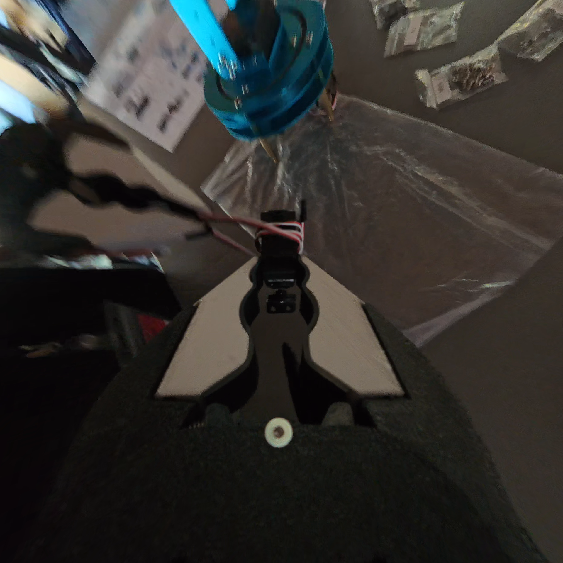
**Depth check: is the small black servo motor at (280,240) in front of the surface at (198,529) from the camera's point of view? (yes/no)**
no

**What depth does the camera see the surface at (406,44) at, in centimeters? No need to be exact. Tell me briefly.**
From the lens, the surface at (406,44) is about 23cm away.

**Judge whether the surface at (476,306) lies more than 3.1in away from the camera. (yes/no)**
yes

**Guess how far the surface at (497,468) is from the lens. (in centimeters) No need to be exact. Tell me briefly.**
From the viewpoint of this photo, the surface at (497,468) is 15cm away.

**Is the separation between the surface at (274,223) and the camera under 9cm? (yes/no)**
no

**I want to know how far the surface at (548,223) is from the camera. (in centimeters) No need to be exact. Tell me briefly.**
Seen from the camera, the surface at (548,223) lies at a depth of 16cm.

